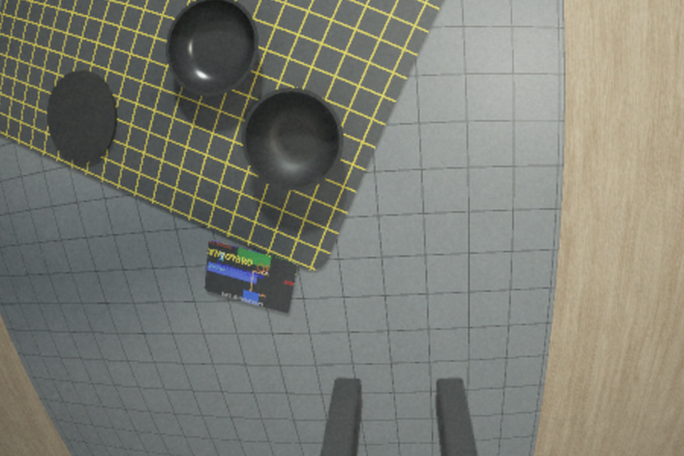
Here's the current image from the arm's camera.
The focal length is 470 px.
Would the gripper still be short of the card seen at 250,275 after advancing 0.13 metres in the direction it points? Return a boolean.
True
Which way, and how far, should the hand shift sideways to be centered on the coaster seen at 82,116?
Left 0.291 metres.
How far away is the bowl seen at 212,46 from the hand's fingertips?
Roughly 0.329 metres.
